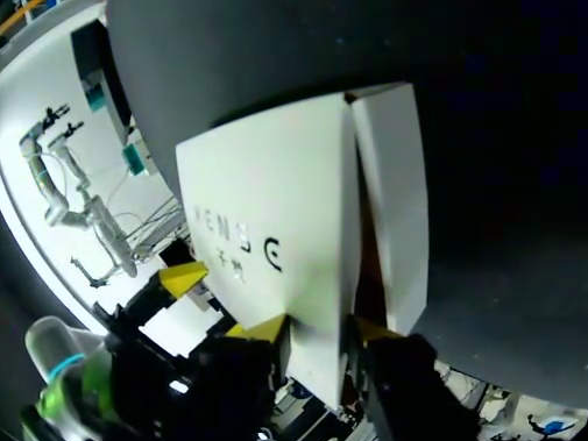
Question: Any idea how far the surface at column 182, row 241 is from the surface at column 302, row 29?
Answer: 79.1 inches

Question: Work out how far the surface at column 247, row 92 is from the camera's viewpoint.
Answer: 5.8 inches

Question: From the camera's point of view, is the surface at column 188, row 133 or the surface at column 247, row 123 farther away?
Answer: The surface at column 188, row 133

